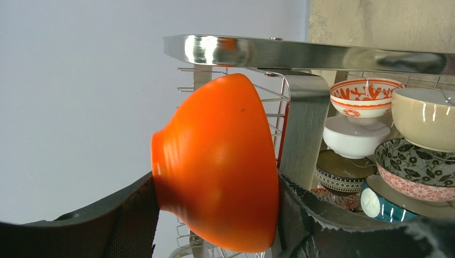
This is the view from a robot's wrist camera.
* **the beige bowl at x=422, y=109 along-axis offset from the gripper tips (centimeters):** 11.5
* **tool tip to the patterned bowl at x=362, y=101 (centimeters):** 29.9
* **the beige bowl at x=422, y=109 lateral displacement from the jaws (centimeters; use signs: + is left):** -23.0
